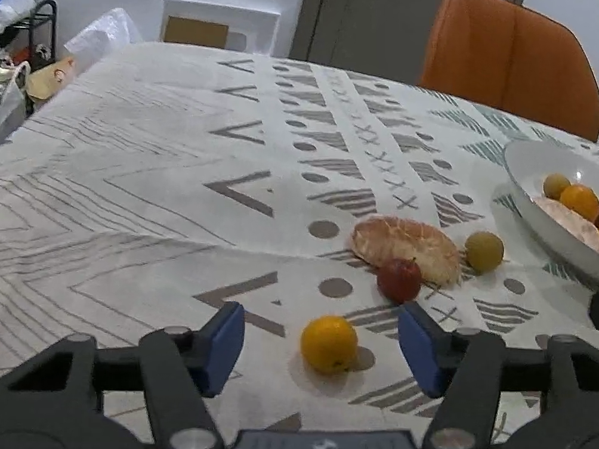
> Distance from the orange @ (329, 343) to the worktop @ (102, 189) (millimetres)? Return JSON.
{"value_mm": 164}
> Do you know how wide the orange @ (329, 343) is (millimetres)? Return JSON.
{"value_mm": 26}
> Depth estimate for the orange @ (329, 343), please. In millimetres, please. Return JSON.
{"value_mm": 182}
> distance from camera to the worktop @ (102, 189) (millimetres)? Return JSON.
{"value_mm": 244}
